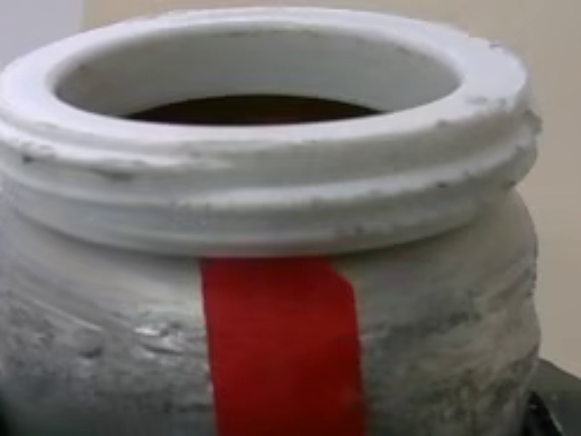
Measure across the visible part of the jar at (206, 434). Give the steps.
True span ≈ 4.0 cm
Edges: (5, 434), (518, 434)
Span in pixels = 518 − 5 = 513 px
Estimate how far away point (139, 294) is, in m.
0.062
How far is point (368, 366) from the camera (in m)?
0.061
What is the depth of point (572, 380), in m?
0.079
